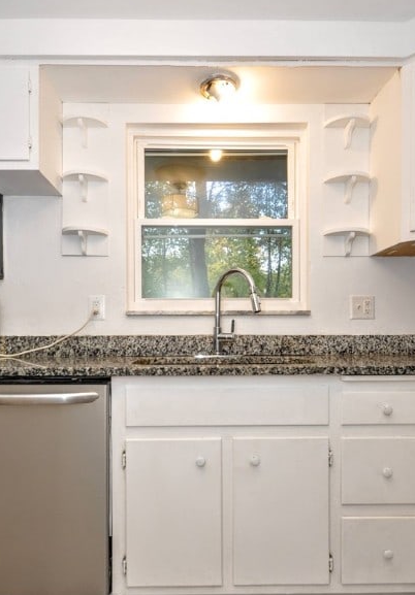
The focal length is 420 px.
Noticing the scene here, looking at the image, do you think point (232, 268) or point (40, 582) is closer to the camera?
point (40, 582)

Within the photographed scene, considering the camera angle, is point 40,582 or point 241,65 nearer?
point 40,582

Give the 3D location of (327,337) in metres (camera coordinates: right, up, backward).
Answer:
(0.58, -0.20, -2.07)

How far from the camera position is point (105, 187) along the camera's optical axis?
6.74ft

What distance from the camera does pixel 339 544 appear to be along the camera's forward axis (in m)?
1.50

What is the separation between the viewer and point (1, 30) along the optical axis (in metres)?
1.67

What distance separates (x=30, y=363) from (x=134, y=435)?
21.1 inches

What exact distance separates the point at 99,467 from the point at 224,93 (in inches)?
62.5

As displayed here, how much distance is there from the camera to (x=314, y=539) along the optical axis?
4.89ft

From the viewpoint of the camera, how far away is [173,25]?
1.70 meters

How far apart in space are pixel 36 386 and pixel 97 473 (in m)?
0.38

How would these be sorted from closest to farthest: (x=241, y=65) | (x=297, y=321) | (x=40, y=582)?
(x=40, y=582) → (x=241, y=65) → (x=297, y=321)

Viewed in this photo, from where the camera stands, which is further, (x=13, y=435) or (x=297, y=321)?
(x=297, y=321)

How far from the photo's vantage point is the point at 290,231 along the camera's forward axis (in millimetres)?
2172

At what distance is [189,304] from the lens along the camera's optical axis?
6.88ft

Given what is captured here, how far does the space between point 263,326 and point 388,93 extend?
3.80 feet

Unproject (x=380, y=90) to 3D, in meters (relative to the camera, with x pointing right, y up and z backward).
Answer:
(0.77, 0.93, -1.98)

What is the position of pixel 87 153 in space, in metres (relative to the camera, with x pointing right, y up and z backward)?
(-0.58, 0.69, -2.05)

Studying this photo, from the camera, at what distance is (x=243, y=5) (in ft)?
5.40

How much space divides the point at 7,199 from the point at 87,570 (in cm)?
165

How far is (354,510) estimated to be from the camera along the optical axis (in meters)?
1.51

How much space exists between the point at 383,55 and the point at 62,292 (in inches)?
67.3

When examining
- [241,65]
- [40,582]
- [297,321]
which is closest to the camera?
[40,582]
